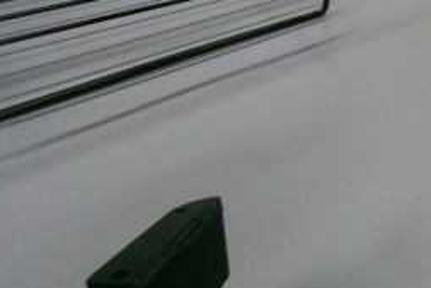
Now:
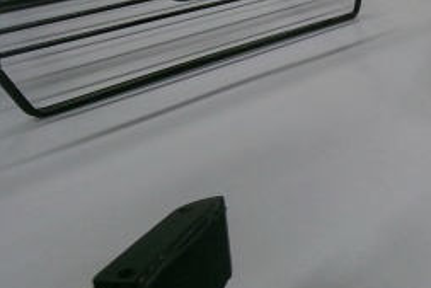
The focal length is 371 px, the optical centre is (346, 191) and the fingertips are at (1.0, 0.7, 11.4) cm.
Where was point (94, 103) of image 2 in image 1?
[45, 107]
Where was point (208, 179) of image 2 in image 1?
[190, 179]
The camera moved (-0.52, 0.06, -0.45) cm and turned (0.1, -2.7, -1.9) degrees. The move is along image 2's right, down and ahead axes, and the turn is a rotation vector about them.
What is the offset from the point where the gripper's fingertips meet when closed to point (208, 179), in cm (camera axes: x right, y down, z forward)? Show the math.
Match in image 1: (190, 179)
Lens distortion: small
Without the rotation = (190, 179) rotated by (-0.1, 2.7, 1.9) degrees = (211, 175)
Disparity in y = 175 - 179 = -4 px, too small to triangulate
Estimated depth ≈ 16.5 cm
Right of the camera = (x - centre x) · depth / focal length = (208 - 346) · 16.5 / 371 = -6.1 cm
Down from the camera = (y - centre y) · depth / focal length = (179 - 191) · 16.5 / 371 = -0.5 cm
From the fingertips = (right, down, depth) - fingertips = (-6.1, -0.5, 16.5) - (1.0, 0.7, 11.4) = (-7.1, -1.2, 5.1) cm
Between the fingers? no
